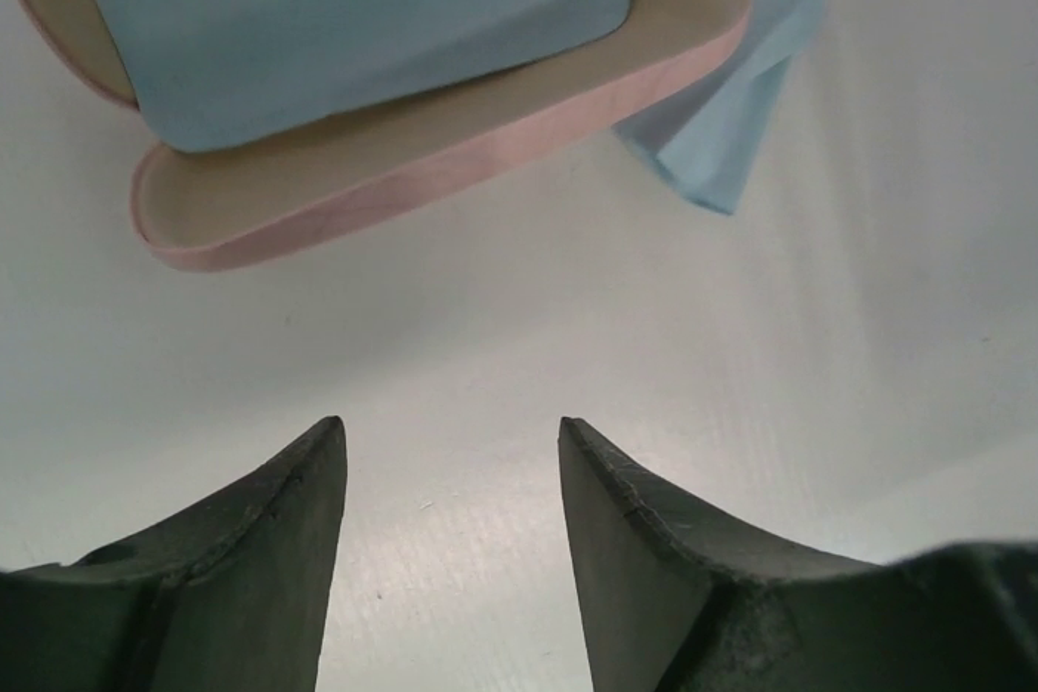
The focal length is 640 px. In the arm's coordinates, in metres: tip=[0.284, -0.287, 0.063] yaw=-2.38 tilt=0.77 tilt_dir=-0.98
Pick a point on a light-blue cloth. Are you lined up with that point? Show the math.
Light-blue cloth: at (697, 133)
Going straight down, the gripper lands at: (425, 394)
Gap right in the picture ≈ 0.079 m
Gap up in the picture ≈ 0.078 m
Picture right, in the arm's axes = (cos(yaw), sin(yaw)) = (cos(-2.38), sin(-2.38)) = (-0.724, -0.690)
Picture up, in the arm's axes = (-sin(yaw), cos(yaw)) = (0.690, -0.724)
Move = gap right × picture right + gap up × picture up = 0.079 × (-0.724, -0.690) + 0.078 × (0.690, -0.724) = (-0.003, -0.111) m
Target = tip + move = (0.284, -0.287) + (-0.003, -0.111) = (0.281, -0.398) m
Length of the move = √((-0.003)² + (-0.111)²) = 0.111 m
Lined up (within 0.02 m)? 0.111 ≥ 0.02, so no
